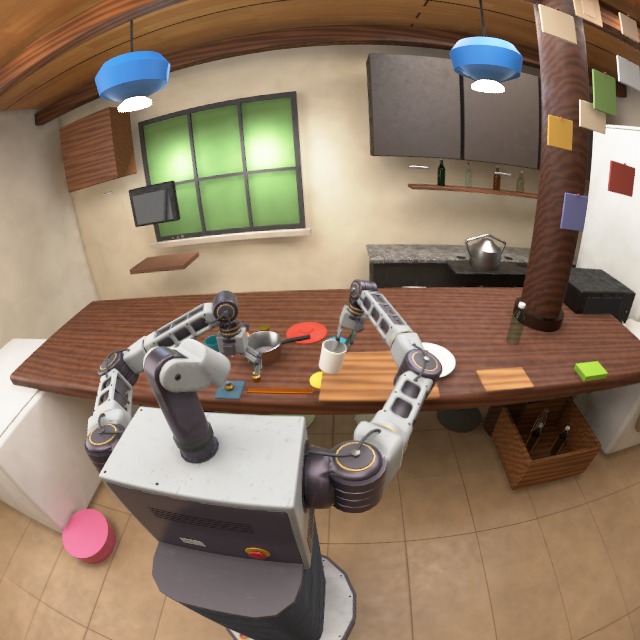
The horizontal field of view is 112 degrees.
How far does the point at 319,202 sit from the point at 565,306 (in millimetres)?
2284

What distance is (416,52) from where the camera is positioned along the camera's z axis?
217.9cm

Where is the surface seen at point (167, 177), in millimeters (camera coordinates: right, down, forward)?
(-1513, -1414, 2800)

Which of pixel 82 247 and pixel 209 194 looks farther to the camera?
pixel 82 247

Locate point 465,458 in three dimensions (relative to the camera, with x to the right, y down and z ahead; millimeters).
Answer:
(974, 928, 1913)

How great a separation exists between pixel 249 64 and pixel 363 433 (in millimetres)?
3173

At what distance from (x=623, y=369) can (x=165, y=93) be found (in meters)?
4.150

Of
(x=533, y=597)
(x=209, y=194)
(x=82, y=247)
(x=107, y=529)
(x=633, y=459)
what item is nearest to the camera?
(x=533, y=597)

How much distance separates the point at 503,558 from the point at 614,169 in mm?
1992

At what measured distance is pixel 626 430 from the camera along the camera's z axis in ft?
4.876

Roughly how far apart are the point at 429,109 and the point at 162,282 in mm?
3236

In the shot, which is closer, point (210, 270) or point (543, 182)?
point (543, 182)

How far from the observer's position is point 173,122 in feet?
8.277

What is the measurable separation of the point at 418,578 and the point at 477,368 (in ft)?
3.706

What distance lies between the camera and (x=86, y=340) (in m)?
1.708

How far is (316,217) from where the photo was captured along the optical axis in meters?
3.050

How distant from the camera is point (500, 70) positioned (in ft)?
3.566

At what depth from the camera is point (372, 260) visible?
268.8cm

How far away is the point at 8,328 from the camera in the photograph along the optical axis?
2156 mm

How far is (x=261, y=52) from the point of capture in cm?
225.6

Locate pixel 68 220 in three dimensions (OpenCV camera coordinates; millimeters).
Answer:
(-2986, -1182, 2965)

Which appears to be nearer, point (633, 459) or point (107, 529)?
point (107, 529)

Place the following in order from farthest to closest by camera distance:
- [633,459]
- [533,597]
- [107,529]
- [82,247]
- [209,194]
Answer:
1. [82,247]
2. [209,194]
3. [633,459]
4. [107,529]
5. [533,597]
